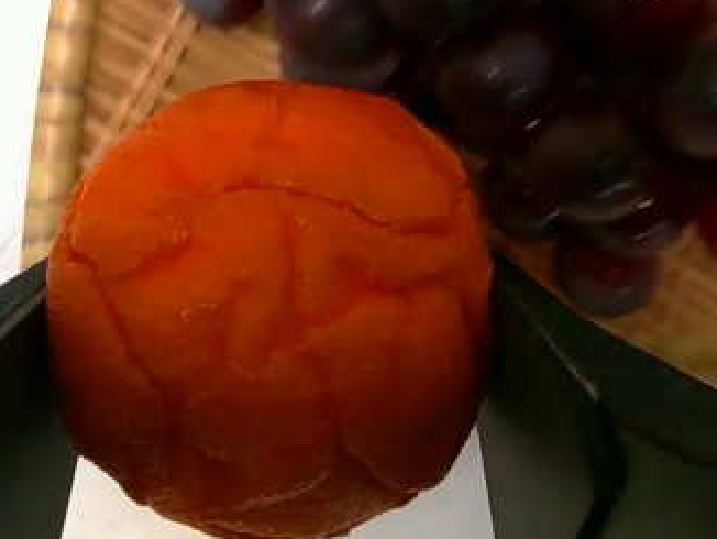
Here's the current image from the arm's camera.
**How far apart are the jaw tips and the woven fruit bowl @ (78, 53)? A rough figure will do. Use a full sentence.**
The woven fruit bowl @ (78, 53) lies roughly 63 mm from the fingertips.

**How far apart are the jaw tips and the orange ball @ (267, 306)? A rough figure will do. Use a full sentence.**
The orange ball @ (267, 306) lies roughly 46 mm from the fingertips.

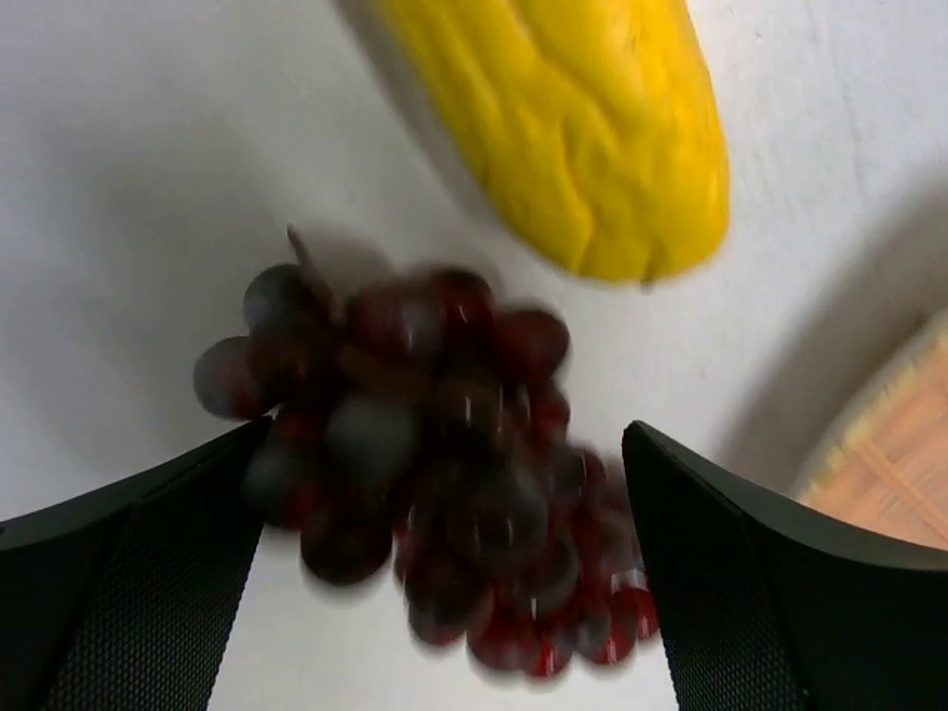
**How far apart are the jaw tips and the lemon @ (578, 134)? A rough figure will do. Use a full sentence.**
The lemon @ (578, 134) lies roughly 86 mm from the fingertips.

